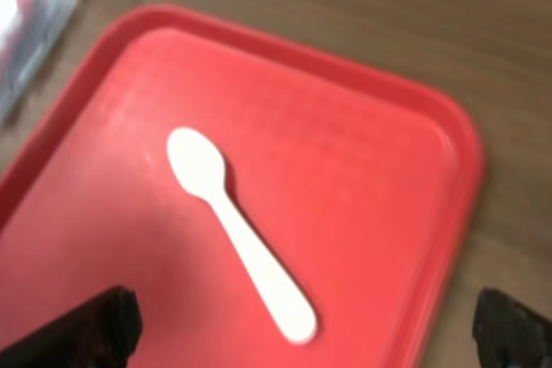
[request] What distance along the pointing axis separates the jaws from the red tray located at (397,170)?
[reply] 17.4 centimetres.
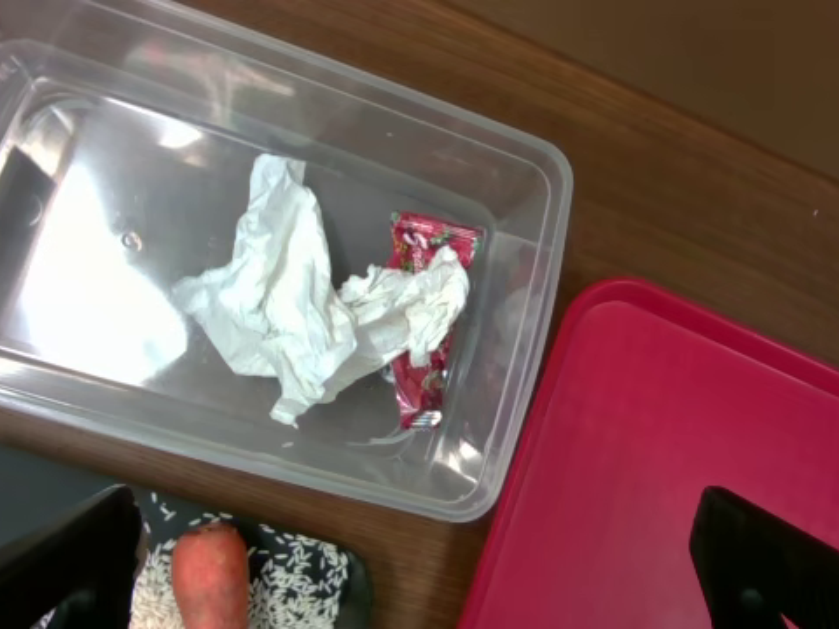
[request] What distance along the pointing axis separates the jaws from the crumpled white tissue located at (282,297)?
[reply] 21.6 centimetres.
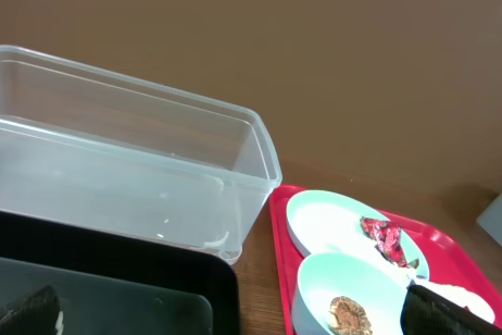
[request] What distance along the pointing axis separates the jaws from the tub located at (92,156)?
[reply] 19.1 centimetres.
